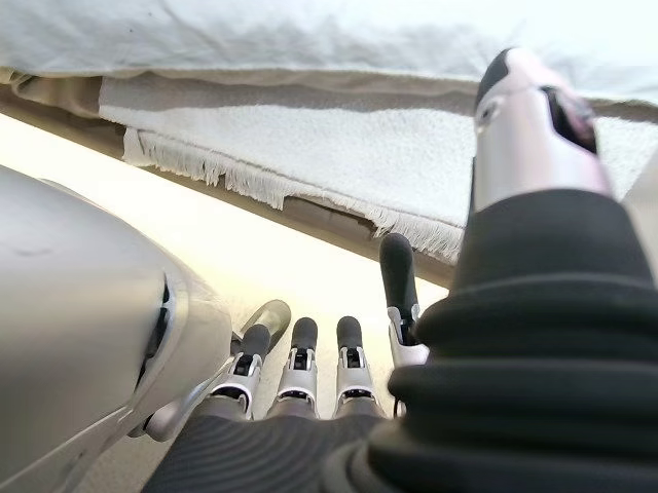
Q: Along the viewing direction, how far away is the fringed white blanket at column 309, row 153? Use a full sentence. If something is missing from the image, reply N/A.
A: Looking through the camera, the fringed white blanket at column 309, row 153 is about 362 mm away.
